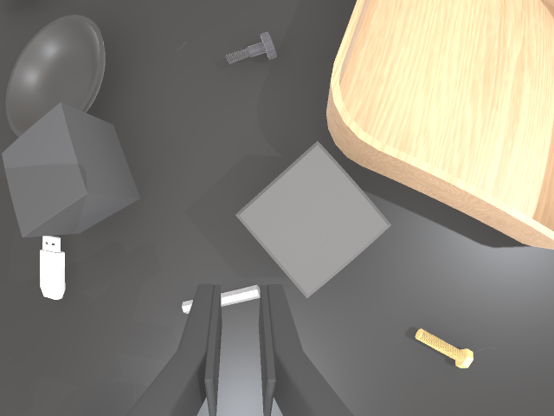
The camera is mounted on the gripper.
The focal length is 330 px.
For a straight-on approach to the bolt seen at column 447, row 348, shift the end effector 105 millimetres to the right and 65 millimetres down.
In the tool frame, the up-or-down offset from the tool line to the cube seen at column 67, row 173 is 16 millimetres up.
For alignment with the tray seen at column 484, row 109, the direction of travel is right.
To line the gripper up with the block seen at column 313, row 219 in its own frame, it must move 4 millimetres up.
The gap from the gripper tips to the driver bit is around 80 millimetres.
